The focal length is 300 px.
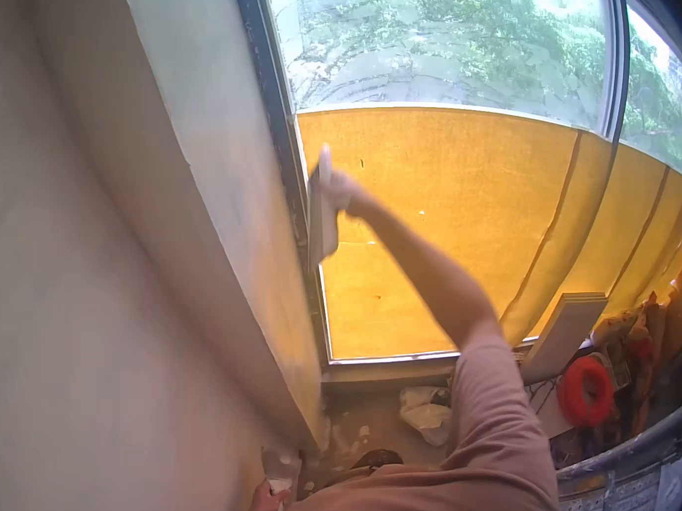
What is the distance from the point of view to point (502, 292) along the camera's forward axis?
3.696 ft

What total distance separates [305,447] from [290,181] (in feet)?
3.96

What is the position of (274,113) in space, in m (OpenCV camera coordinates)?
(-0.138, -0.328, 0.631)

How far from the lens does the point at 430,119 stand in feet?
2.27

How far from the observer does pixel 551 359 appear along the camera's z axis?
1.35m

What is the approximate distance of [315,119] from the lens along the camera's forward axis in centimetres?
68.3

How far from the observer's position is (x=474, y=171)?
0.78m

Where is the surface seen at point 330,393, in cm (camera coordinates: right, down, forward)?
(-3.4, 75.5, 155.5)

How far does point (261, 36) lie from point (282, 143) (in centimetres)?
26.9

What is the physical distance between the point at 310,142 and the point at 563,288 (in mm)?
1159

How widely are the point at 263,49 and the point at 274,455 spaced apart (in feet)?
3.02

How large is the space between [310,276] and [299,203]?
32.2 centimetres

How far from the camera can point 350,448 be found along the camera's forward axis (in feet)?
4.53

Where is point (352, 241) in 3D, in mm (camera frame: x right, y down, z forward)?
(39, -46, 984)

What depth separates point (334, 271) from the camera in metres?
1.06

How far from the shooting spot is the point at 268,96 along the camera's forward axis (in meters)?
0.60

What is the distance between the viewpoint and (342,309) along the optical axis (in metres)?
1.21

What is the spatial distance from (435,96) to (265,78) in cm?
39.9
